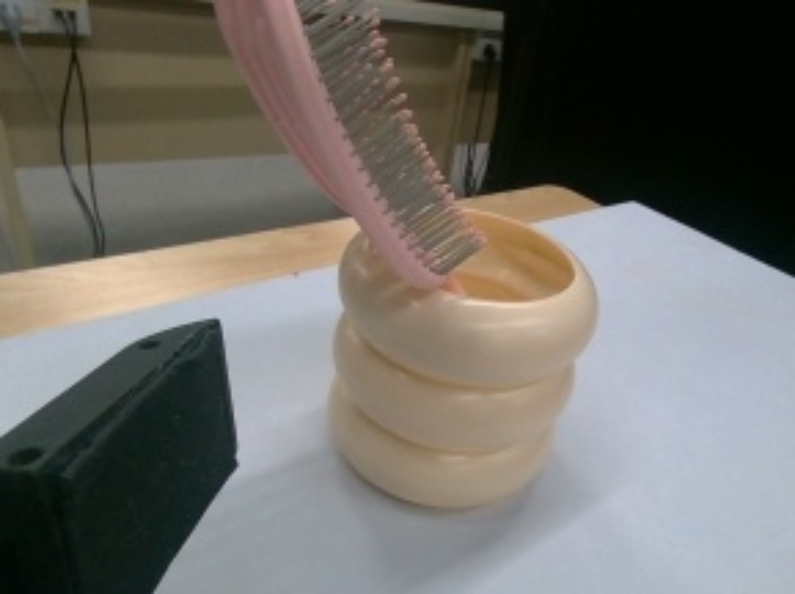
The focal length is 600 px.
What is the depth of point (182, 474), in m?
0.07
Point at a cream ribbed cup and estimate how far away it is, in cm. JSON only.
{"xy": [455, 364], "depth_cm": 20.3}
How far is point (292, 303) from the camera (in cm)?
35.8
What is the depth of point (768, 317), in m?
0.46
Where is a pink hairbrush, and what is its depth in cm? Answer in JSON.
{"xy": [309, 83], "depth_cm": 13.8}
